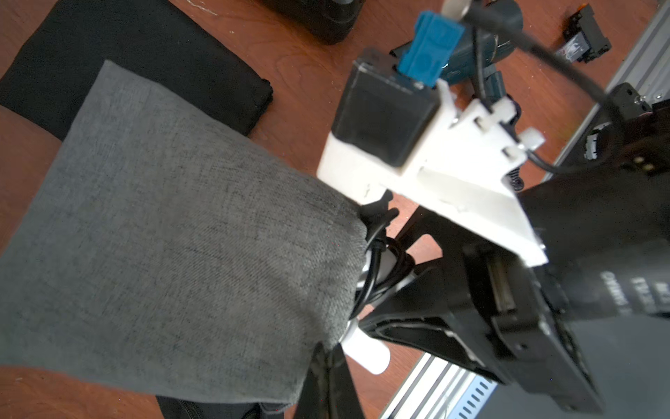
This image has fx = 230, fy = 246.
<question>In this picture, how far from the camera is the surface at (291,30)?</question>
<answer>approx. 31.4 centimetres</answer>
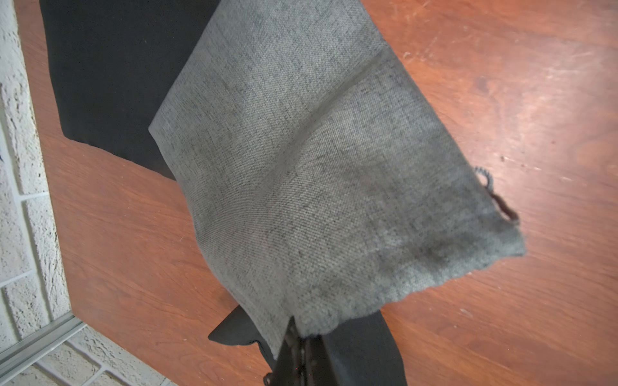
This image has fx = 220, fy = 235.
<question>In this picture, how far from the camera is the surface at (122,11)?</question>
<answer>approx. 20.1 centimetres</answer>
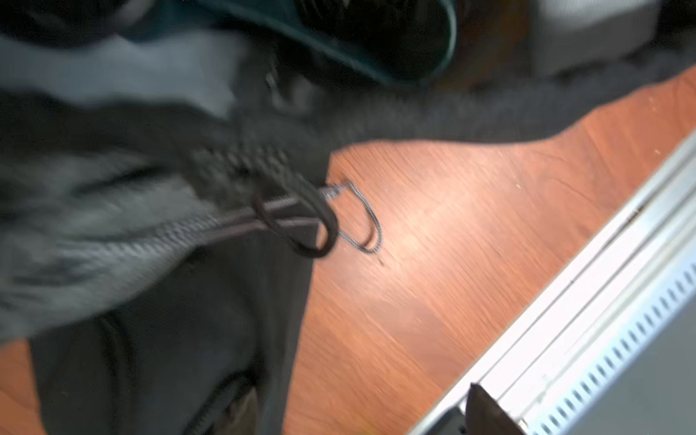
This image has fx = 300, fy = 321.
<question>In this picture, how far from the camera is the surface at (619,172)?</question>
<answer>approx. 25.3 centimetres</answer>
